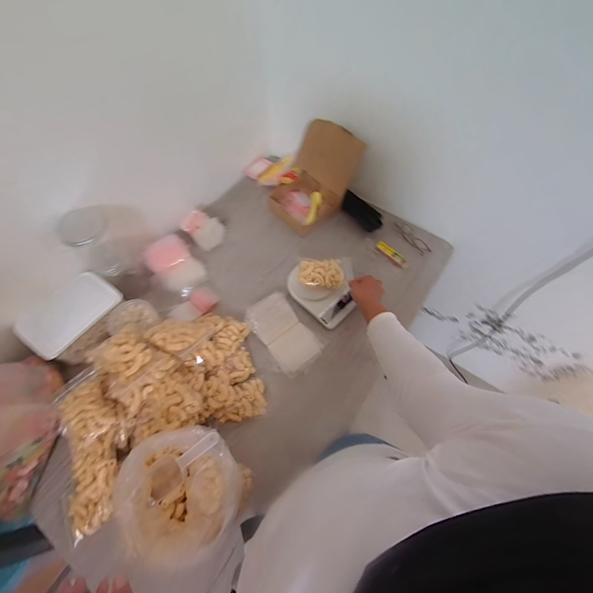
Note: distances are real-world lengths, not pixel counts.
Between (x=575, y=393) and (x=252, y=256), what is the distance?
1.250 m

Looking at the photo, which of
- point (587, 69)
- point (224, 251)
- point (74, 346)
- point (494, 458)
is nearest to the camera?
point (494, 458)

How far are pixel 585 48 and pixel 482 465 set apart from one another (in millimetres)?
514

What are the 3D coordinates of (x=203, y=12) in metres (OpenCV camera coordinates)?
(-0.237, -0.727, 0.778)

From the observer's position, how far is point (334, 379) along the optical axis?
2.272ft

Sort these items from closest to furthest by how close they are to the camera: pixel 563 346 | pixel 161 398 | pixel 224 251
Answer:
pixel 161 398 → pixel 224 251 → pixel 563 346

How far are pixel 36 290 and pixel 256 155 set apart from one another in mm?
688

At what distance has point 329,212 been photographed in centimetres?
92.5

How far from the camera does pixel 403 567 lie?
0.186m

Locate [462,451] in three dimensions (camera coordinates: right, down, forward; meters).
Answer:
(0.132, 0.122, 0.239)

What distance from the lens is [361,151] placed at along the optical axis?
829 mm

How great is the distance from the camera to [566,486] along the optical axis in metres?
0.177

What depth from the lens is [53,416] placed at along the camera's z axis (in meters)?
0.573

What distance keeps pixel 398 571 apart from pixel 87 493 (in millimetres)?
594

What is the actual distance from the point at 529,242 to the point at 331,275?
50.6 cm

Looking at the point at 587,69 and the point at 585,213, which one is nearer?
the point at 587,69

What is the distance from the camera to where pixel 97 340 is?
696 millimetres

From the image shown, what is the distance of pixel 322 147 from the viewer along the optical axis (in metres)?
0.871

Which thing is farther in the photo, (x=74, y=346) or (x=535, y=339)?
(x=535, y=339)

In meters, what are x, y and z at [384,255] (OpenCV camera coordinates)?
(0.246, -0.117, 0.846)

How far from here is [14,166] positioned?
1.981ft

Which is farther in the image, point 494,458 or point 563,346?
point 563,346

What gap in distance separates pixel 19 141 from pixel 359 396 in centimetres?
87.2
